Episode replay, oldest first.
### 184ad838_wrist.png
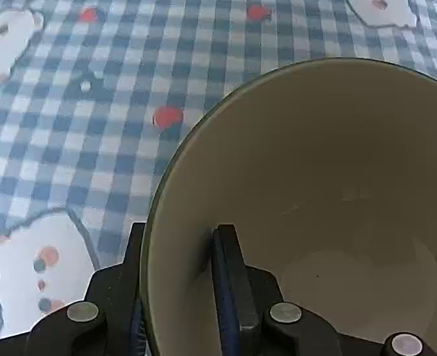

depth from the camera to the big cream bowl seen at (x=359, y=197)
0.145 m

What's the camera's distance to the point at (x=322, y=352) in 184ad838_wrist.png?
0.071 m

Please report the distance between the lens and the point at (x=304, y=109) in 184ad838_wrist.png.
0.125 m

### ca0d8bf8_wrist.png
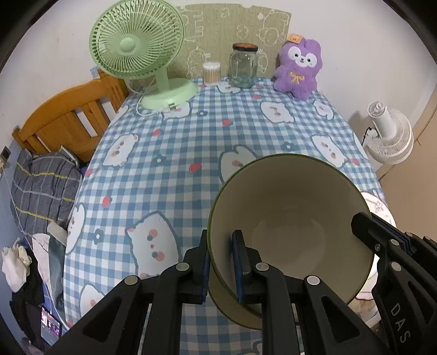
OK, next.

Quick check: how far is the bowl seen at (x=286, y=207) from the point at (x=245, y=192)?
0.047 m

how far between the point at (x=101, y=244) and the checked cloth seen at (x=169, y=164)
0.194 m

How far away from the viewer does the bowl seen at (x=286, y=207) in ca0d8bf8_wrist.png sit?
0.147 m

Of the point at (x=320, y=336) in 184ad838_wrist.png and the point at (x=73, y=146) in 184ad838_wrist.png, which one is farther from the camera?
the point at (x=73, y=146) in 184ad838_wrist.png

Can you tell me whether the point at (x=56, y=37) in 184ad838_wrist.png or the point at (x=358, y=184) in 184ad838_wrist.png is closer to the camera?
the point at (x=358, y=184) in 184ad838_wrist.png

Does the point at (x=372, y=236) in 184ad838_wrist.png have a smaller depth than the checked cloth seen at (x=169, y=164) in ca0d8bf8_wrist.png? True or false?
true

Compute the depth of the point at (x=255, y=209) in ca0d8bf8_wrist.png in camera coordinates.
0.141 m

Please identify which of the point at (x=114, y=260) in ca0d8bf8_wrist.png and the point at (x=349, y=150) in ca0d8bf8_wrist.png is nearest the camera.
the point at (x=114, y=260) in ca0d8bf8_wrist.png

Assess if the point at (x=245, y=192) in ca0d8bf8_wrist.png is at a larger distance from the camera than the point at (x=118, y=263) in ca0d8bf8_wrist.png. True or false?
false

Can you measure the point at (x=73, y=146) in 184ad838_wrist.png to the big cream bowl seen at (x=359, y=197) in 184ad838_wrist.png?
0.215 m

